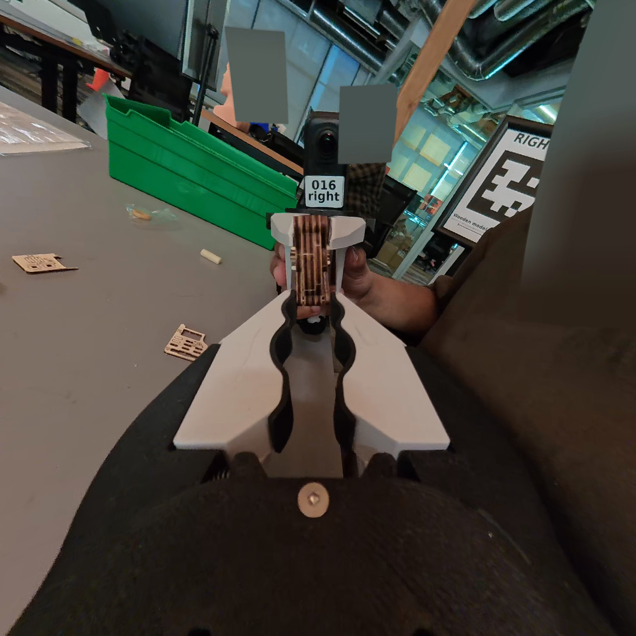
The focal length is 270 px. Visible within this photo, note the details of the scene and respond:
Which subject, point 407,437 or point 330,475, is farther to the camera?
point 330,475

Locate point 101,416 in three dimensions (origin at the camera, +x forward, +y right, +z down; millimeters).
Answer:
(153, -125, 56)

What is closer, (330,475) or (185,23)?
(330,475)

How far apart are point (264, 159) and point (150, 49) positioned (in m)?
1.914

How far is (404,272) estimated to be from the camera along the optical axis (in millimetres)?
3958

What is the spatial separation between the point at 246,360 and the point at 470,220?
0.827 meters

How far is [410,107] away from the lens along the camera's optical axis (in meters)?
2.283

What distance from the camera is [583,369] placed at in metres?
0.157

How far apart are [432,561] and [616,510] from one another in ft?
0.471

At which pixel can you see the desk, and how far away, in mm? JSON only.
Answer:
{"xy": [103, 344], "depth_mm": 188}

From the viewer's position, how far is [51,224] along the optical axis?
26.1 cm

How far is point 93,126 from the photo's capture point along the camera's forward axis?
2307mm

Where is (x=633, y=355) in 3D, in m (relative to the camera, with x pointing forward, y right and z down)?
(0.143, 0.169, 0.020)

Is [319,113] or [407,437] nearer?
[407,437]

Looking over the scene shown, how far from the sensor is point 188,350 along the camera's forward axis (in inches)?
8.53

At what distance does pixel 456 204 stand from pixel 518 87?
3.660 metres

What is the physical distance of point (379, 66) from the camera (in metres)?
4.593

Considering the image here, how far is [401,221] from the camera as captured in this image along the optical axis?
428.6 cm
